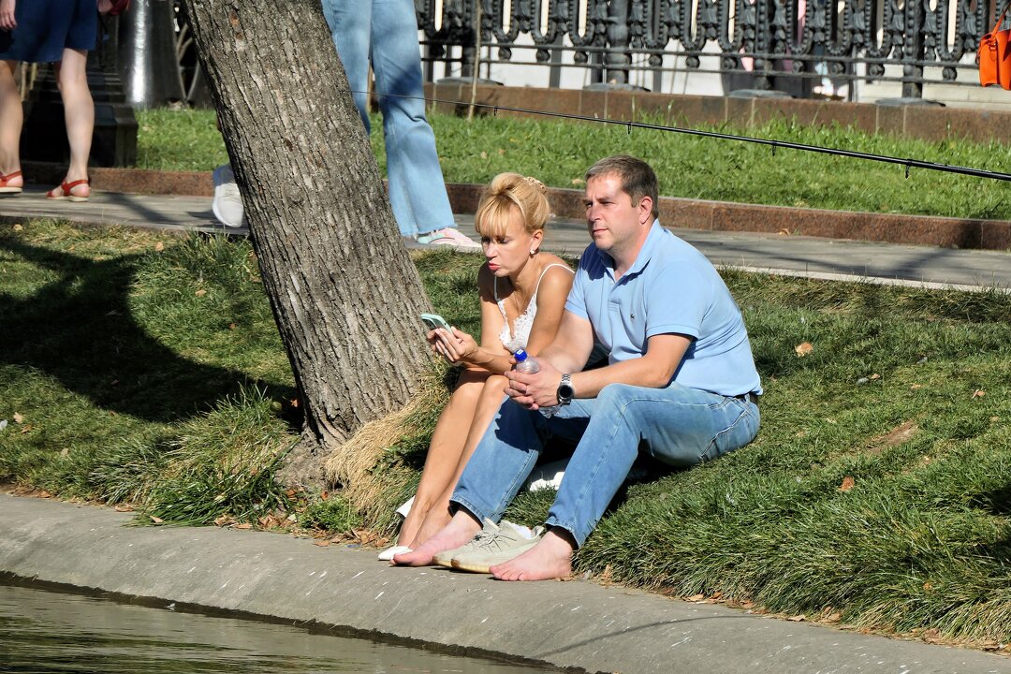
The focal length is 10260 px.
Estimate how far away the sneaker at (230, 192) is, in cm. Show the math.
Edges: (228, 164), (228, 226)
Real size across the line of sight ≈ 21.3 cm
Size in the image = 226 − 164 = 62 px
Depth = focal length × real size ÷ size in the image = 10260 × 21.3 ÷ 62 = 3524.8 cm
